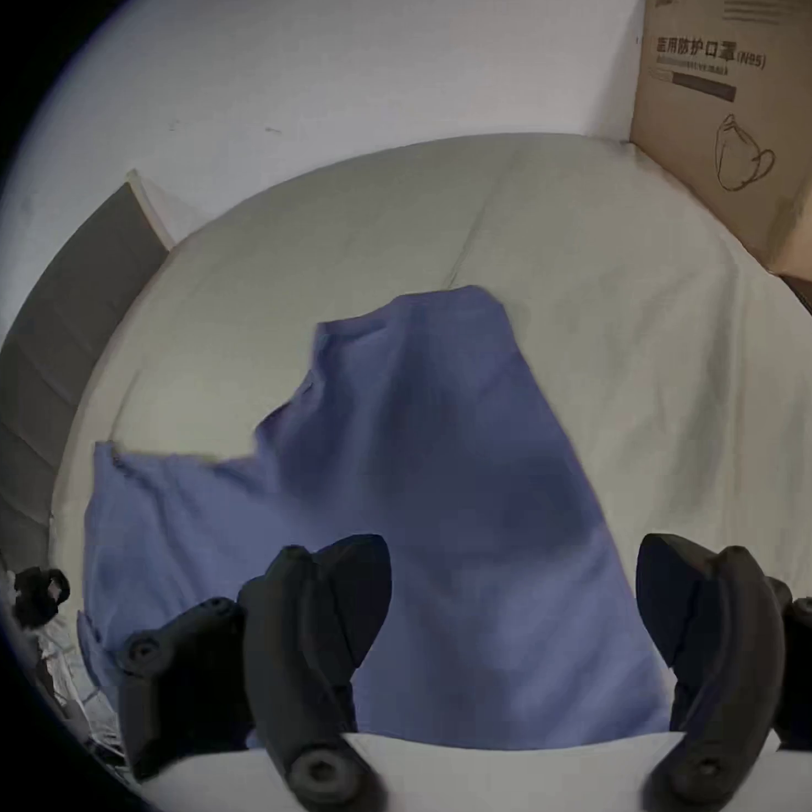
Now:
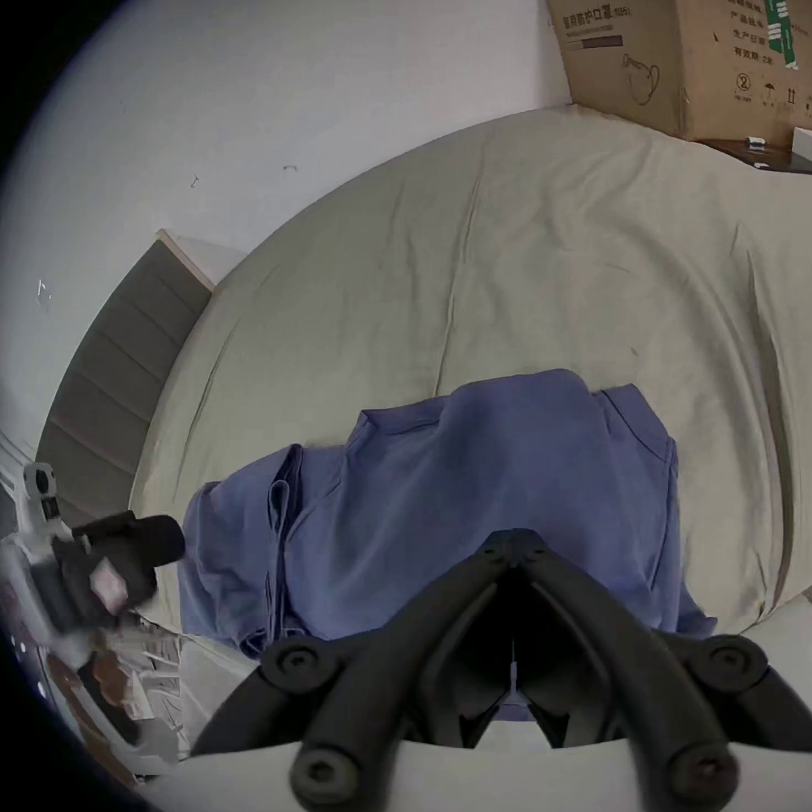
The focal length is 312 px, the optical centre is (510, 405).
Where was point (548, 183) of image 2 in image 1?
[558, 345]
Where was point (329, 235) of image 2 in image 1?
[252, 272]
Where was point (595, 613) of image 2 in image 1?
on the gripper
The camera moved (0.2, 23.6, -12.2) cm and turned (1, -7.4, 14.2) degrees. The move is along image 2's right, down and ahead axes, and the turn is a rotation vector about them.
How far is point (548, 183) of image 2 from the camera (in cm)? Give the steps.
Match in image 1: (558, 345)
Lens distortion: too large to triangulate
Depth by eye ≈ 33.6 cm
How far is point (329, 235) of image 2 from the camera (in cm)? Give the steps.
Match in image 1: (252, 272)
Lens distortion: too large to triangulate
Depth by eye ≈ 47.6 cm
